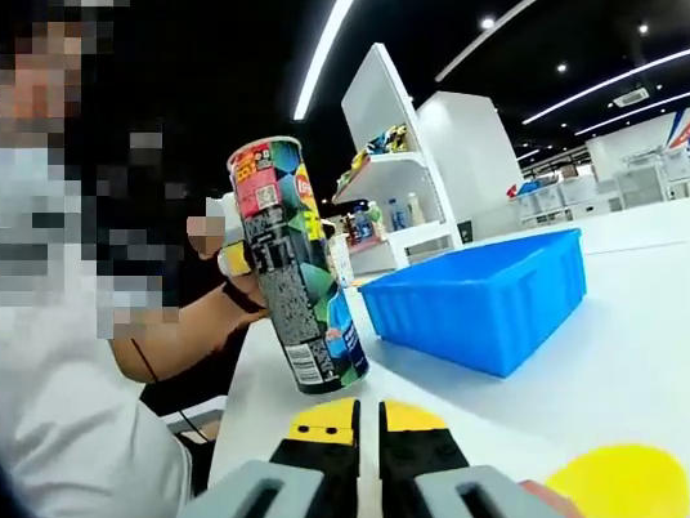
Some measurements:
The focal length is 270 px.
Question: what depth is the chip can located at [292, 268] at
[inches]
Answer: 7.7 inches

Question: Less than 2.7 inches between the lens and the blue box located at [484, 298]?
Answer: no

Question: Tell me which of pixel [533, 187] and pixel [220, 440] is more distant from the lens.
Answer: pixel [533, 187]

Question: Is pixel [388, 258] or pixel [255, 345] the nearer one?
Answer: pixel [255, 345]

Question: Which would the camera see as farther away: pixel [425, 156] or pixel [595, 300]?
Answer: pixel [425, 156]

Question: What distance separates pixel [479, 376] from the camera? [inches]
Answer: 6.6 inches

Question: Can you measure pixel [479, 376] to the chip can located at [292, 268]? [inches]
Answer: 6.3 inches

